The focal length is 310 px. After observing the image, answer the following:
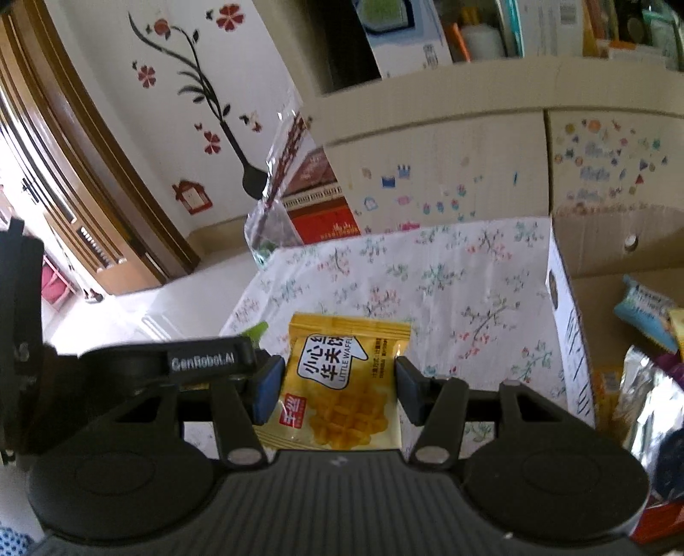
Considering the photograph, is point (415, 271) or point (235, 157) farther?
point (235, 157)

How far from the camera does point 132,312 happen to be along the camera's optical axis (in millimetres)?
1269

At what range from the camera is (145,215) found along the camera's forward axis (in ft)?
3.470

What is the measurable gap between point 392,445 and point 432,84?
315mm

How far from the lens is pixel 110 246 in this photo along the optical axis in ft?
3.891

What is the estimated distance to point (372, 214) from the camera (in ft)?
1.349

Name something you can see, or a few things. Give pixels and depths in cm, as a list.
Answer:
- white speech-bubble label [326,362]: 12.9 cm
- box [564,325]: 20.2 cm
- tablecloth [428,278]: 33.8 cm

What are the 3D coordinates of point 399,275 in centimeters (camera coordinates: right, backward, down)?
(6.9, -35.8, -1.4)

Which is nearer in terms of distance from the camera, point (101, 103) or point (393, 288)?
point (393, 288)

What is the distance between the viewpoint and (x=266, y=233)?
2.942 feet

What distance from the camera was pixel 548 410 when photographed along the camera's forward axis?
66 millimetres

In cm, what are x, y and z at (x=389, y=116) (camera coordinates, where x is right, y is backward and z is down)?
(5.4, -30.5, -18.4)

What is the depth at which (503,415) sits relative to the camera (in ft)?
0.220

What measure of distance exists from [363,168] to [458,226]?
0.445ft

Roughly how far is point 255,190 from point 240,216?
14.7 cm

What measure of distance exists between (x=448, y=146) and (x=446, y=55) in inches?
4.10

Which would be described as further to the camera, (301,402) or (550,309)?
(550,309)

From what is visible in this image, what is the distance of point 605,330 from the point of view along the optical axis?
0.662 feet
